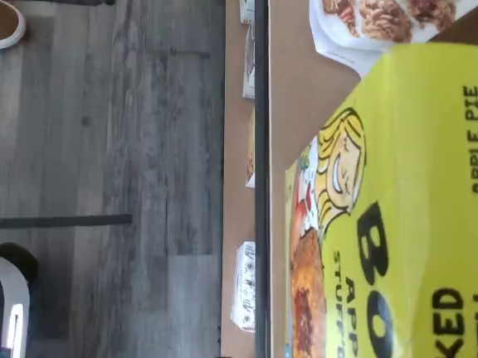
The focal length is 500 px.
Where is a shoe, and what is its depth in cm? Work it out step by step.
Pixel: (12, 19)
Opposite edges: (12, 6), (12, 45)
Size in the image = 45 - 6 = 39 px
Real size: about 7.6 cm
Depth = focal length * real size / size in the image = 500 * 7.6 / 39 = 97.4 cm
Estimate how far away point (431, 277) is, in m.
0.112
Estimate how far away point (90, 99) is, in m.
1.017
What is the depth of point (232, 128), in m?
0.971
